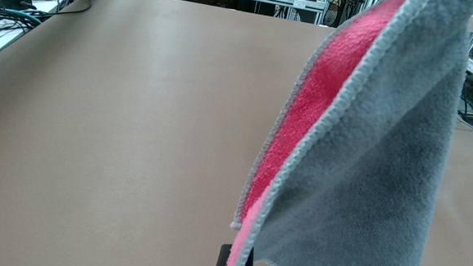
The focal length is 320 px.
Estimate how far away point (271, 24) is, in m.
1.379
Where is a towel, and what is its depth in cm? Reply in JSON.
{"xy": [338, 200], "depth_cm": 17.6}
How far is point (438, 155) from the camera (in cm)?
15.7
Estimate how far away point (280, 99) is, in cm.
79.5
